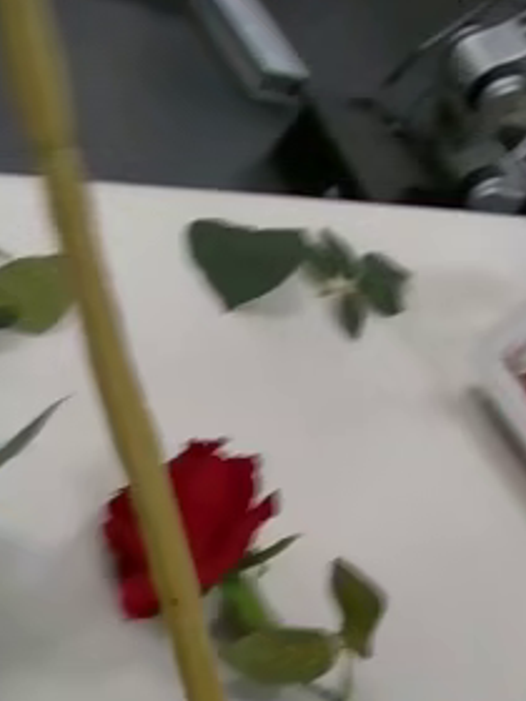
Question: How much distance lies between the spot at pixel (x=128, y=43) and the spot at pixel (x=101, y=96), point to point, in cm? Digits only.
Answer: 32.7

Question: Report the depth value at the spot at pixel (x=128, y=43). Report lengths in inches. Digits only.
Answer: 104.1

